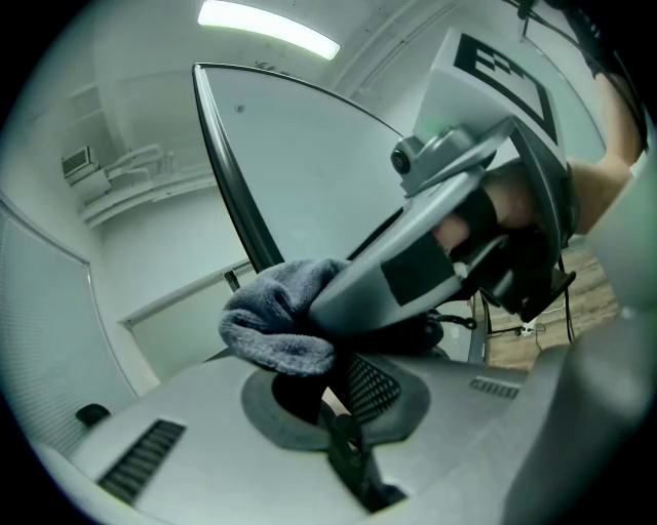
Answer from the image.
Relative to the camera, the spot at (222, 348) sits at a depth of one hundred thirty-five centimetres.
